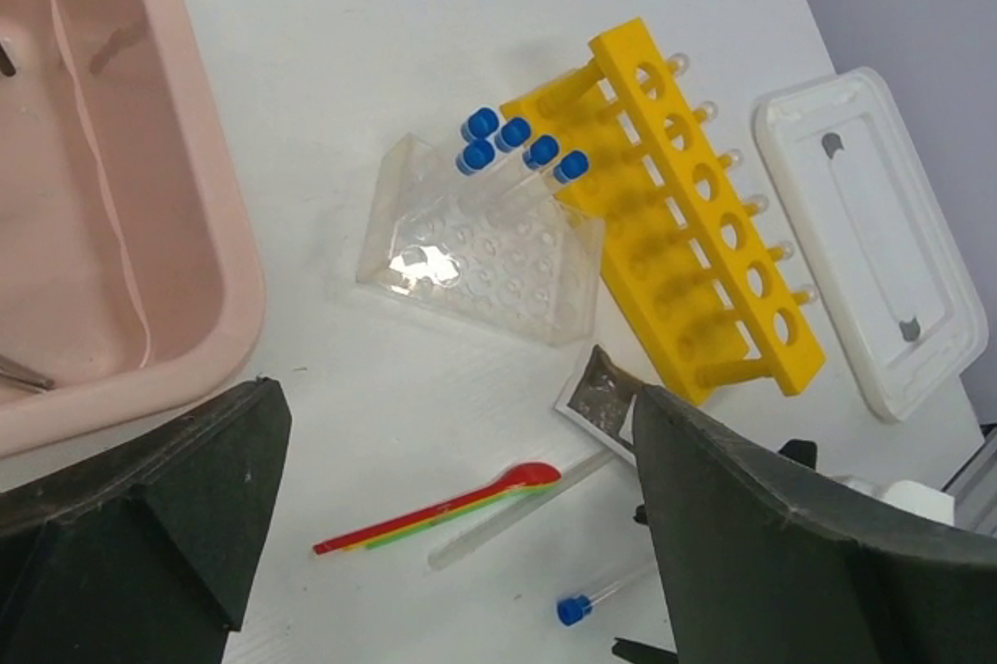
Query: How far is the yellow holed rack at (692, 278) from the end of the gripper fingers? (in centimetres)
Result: Measured from the fingertips, the yellow holed rack at (692, 278) is 36.7 centimetres away.
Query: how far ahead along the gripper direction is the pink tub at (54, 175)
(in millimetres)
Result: Depth-wise, along the approach, the pink tub at (54, 175) lies in front of the fingers by 157 millimetres.
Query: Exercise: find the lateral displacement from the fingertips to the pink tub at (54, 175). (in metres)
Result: The left/right displacement of the pink tub at (54, 175) relative to the tool tip is 0.182 metres left.
